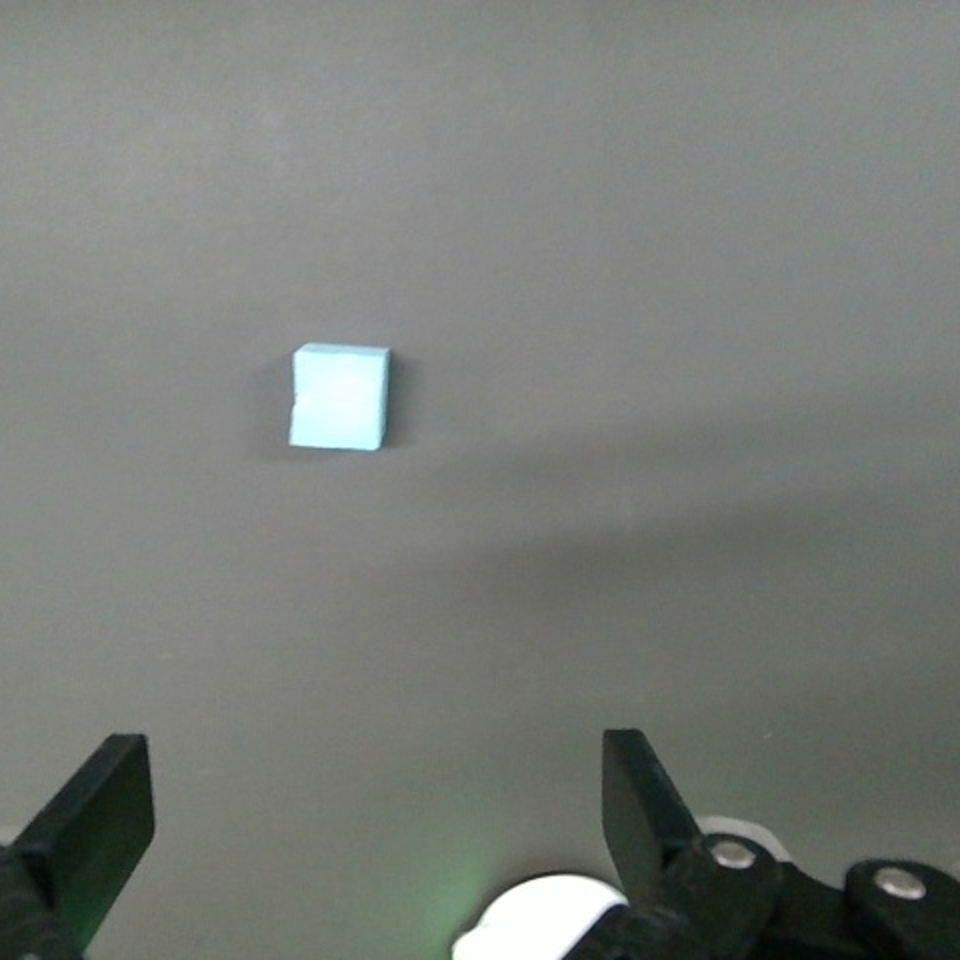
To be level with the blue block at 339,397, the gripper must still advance 0.359 metres.
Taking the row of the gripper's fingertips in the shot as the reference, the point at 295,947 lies below it.
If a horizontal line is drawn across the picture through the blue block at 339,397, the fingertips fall below it.
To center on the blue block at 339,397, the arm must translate left.
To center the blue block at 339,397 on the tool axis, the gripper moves 0.049 metres to the left and 0.092 metres up.
